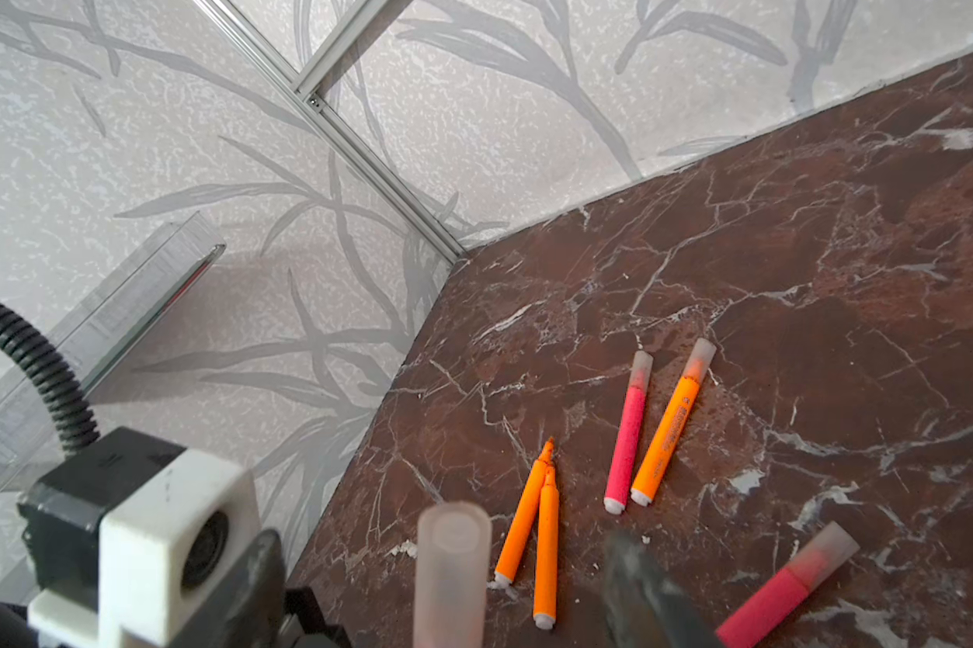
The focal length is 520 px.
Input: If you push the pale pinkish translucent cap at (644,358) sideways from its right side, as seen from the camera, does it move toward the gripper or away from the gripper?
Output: Toward the gripper
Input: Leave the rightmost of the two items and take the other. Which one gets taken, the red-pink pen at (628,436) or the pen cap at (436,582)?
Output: The pen cap
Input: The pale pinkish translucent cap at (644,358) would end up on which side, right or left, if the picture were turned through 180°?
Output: Left
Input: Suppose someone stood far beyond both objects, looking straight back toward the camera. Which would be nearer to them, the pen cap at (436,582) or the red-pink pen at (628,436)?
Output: The red-pink pen
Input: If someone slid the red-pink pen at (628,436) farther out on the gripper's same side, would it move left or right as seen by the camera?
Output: Right
